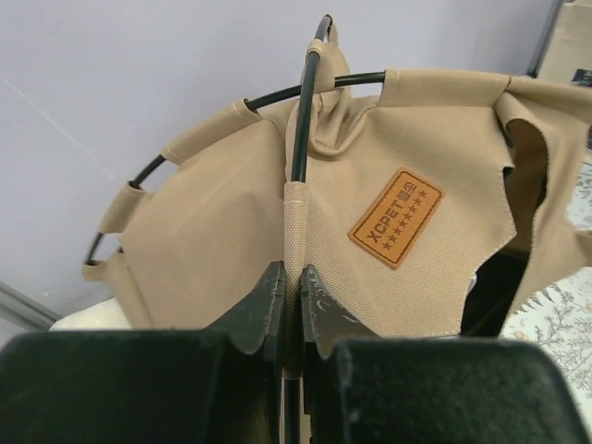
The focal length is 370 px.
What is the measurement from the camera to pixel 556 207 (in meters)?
0.216

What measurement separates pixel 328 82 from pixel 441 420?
193 millimetres

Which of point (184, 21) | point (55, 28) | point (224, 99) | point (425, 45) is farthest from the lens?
point (425, 45)

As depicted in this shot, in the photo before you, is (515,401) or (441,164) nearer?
(515,401)

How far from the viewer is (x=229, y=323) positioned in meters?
0.085

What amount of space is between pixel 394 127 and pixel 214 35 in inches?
13.99

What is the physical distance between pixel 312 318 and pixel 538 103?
20.9 centimetres

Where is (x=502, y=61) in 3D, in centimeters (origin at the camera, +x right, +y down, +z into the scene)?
(47.2, -36.7, 82.6)

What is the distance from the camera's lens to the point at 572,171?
0.211 metres

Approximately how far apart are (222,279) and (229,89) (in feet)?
1.338

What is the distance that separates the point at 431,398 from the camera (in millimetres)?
30

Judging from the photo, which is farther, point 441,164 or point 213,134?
point 213,134

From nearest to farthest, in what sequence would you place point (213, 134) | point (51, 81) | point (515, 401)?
1. point (515, 401)
2. point (213, 134)
3. point (51, 81)

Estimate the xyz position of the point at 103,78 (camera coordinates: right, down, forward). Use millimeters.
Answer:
(-233, -173, 438)

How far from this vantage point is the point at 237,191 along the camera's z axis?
206 mm

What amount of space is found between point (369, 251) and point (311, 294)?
8.8 centimetres

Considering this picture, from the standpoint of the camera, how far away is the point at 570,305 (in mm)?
531

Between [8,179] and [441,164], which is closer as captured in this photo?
[441,164]

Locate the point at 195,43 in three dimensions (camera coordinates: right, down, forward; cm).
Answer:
(-12.9, -23.0, 46.8)

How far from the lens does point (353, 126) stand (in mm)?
220

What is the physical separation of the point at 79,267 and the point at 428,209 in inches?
22.99

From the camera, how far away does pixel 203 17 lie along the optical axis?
0.453m

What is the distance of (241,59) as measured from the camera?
1.680ft
